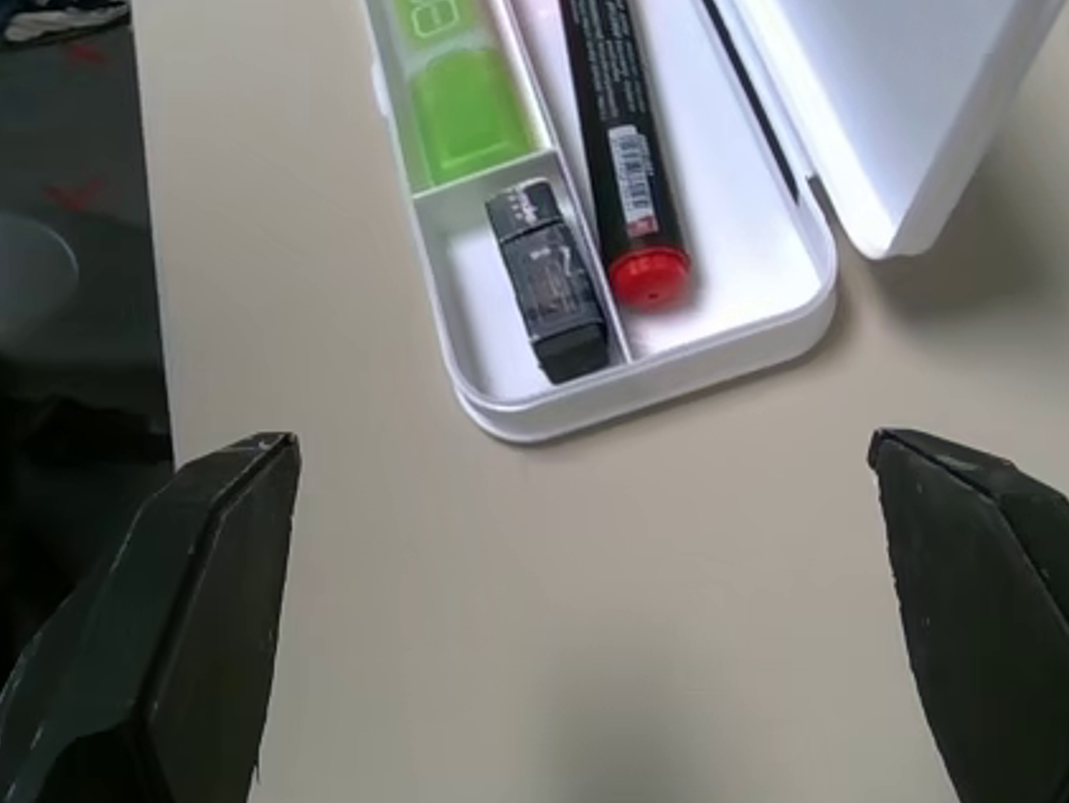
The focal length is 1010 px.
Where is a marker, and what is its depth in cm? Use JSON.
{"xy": [638, 227], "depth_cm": 21.9}
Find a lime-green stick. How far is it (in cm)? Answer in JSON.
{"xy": [468, 125], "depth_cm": 24.4}
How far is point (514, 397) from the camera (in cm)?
22.2
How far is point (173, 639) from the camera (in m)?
0.084
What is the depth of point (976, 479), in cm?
10.1
